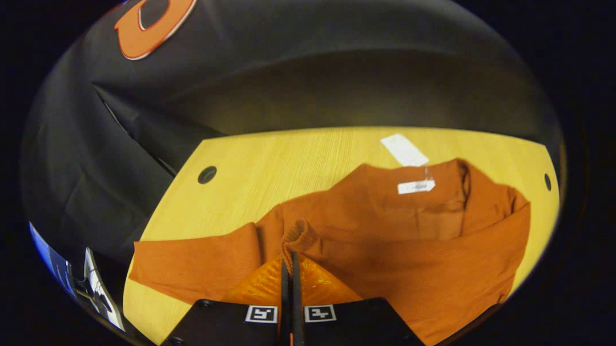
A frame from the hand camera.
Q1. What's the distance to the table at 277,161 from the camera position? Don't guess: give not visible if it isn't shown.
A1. 35.4 centimeters

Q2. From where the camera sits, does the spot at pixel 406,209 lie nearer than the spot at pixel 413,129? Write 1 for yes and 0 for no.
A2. 1

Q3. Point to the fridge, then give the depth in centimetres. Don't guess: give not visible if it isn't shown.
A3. not visible

